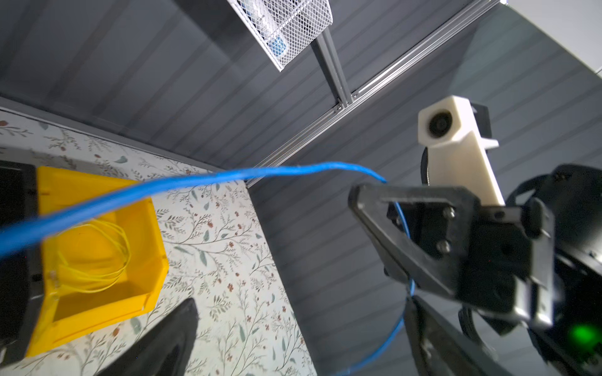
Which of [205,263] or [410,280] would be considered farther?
[205,263]

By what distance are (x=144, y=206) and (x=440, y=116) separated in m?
0.404

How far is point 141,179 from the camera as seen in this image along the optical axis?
1.424 ft

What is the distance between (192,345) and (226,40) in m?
0.458

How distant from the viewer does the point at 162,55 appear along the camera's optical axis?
37.6cm

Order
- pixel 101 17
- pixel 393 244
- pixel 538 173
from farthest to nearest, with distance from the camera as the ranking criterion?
1. pixel 538 173
2. pixel 101 17
3. pixel 393 244

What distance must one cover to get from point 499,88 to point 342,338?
78.4cm

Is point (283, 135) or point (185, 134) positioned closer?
point (185, 134)

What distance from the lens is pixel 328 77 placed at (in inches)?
23.16

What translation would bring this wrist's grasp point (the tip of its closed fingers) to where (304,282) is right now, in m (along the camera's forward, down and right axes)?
(0.611, 0.242, 0.011)

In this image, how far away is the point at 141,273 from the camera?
0.317 meters

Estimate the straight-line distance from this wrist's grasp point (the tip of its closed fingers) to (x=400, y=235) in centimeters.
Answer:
7.2

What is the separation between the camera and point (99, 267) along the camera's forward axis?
303 millimetres

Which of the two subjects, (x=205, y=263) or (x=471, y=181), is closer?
(x=471, y=181)

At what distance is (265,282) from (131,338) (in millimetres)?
334

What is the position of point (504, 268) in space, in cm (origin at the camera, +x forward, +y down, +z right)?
(11.8, 4.2, 11.4)

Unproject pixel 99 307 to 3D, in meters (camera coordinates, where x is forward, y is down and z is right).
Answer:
(0.251, 0.133, -0.241)

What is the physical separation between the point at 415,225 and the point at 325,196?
0.564m

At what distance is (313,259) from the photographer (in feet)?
2.305

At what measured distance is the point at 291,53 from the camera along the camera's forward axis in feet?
1.147

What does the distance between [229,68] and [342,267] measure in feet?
1.926

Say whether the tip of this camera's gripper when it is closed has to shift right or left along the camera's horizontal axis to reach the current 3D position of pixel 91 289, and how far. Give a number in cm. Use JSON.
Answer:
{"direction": "left", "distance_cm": 27.9}

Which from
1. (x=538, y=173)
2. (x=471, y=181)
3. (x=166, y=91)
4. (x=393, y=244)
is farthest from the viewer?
(x=538, y=173)

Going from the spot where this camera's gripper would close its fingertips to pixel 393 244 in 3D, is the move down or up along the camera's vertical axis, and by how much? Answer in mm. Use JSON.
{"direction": "up", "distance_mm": 20}

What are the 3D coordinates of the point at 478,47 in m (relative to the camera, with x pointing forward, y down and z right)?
(0.593, -0.371, 0.500)

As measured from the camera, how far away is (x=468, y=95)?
23.09 inches

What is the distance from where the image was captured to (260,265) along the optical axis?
61.5cm
